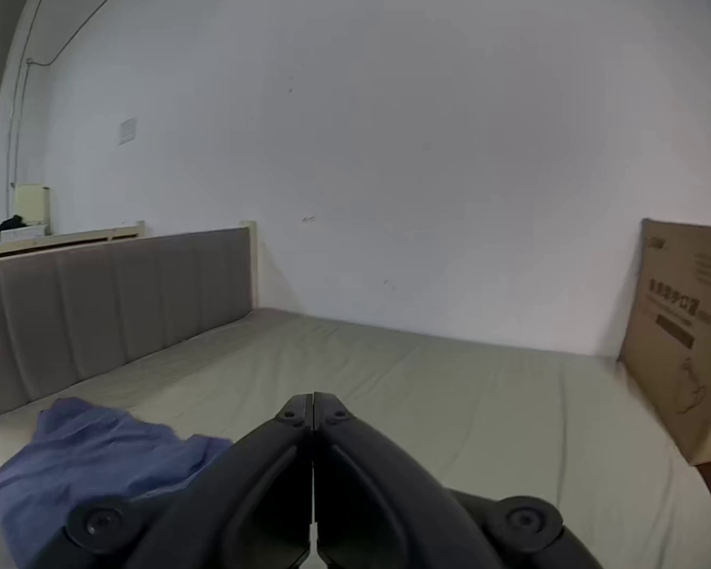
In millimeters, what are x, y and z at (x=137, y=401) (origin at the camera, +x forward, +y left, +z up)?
(549, 494, -281)

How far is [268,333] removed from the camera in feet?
3.358

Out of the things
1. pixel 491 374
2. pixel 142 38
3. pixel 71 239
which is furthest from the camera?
pixel 142 38

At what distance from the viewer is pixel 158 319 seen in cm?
80.2

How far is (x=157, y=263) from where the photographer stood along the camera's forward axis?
0.784m

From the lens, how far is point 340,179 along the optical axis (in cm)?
108.6

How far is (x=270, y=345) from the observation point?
0.929 metres

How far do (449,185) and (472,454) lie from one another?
0.800 meters

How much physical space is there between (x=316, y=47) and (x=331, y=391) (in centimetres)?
124.8

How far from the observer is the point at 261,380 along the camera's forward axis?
0.722 metres

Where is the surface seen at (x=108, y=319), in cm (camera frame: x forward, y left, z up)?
(63.3, 65.7, -10.5)

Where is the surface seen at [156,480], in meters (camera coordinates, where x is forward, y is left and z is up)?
(0.352, 0.306, -0.324)

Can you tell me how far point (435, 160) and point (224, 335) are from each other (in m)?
0.939

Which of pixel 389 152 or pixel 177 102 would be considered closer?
pixel 389 152

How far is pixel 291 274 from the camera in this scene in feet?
4.069

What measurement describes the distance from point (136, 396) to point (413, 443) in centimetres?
63.0

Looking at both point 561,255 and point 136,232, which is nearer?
point 561,255

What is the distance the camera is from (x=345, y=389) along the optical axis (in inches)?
28.26

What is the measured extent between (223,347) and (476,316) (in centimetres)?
85.5

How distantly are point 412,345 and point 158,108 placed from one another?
5.907ft

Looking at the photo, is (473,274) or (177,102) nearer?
(473,274)

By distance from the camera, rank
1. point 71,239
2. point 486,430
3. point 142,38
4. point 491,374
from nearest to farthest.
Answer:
point 486,430
point 491,374
point 71,239
point 142,38

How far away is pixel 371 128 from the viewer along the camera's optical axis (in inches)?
39.47
